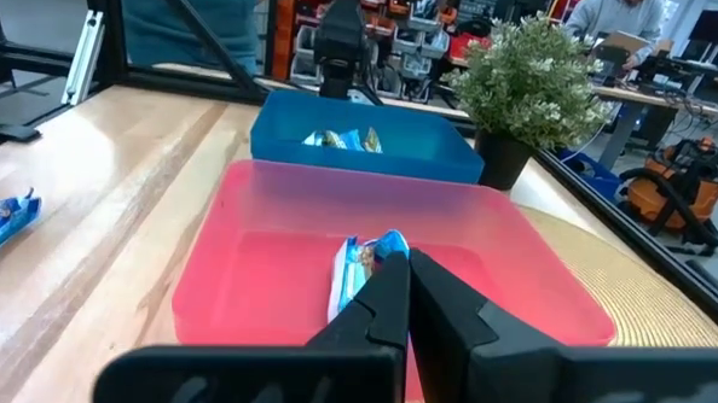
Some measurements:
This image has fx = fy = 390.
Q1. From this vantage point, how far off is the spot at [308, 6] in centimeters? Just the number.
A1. 211.5

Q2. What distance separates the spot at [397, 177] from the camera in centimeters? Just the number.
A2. 35.8

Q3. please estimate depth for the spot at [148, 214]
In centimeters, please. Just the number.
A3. 35.6

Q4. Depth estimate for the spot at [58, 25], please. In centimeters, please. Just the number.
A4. 318.4

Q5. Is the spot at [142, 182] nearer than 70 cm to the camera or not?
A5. Yes

